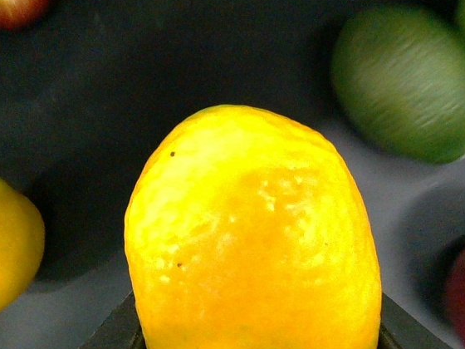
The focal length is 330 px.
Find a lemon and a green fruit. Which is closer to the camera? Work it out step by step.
Lemon: pixel (255, 245), depth ≈ 5.9 cm
Green fruit: pixel (408, 82), depth ≈ 15.1 cm
Compare the depths: 5.9 < 15.1
Answer: lemon
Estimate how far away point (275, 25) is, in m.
0.209
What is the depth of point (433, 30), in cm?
15.3
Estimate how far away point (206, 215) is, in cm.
6.1
